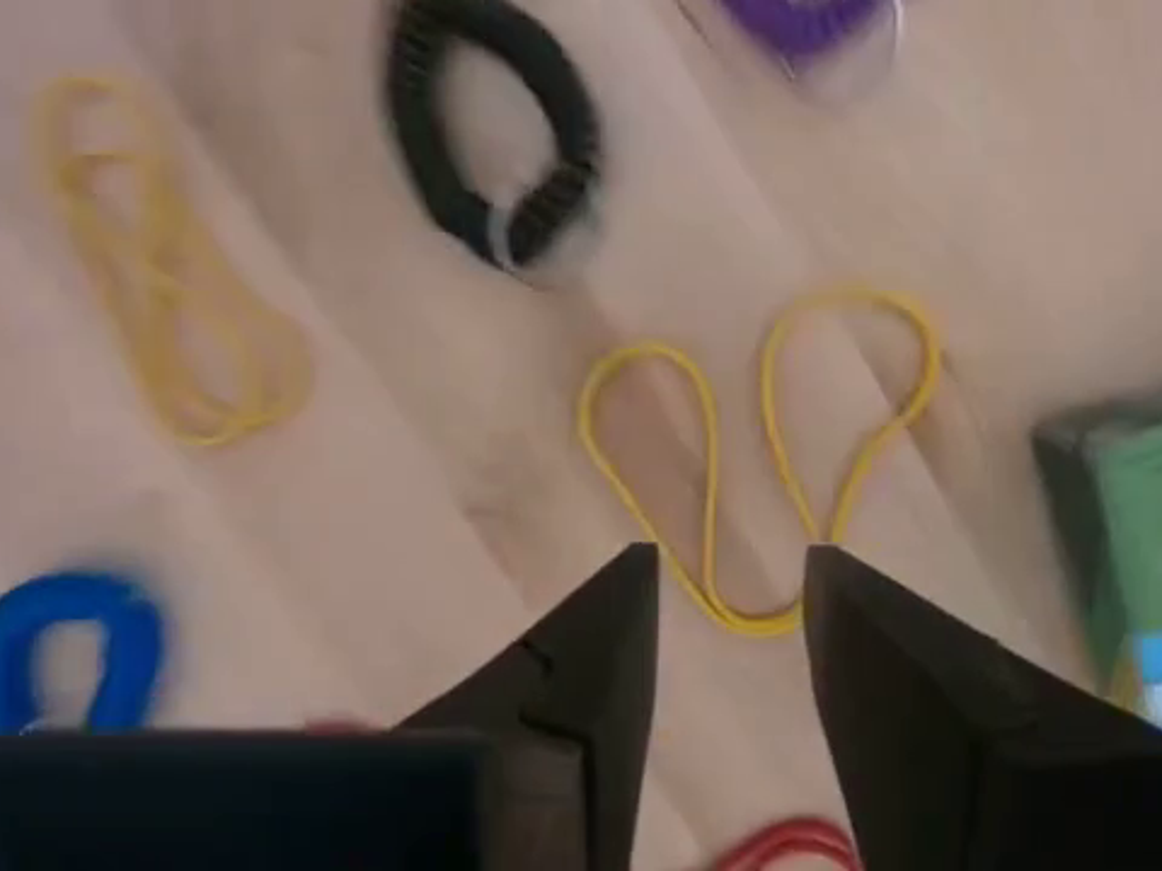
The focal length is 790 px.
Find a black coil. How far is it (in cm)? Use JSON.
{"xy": [567, 107], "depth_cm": 15.2}
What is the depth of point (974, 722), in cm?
6.0
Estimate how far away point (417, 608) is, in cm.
17.9
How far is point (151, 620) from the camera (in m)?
0.18
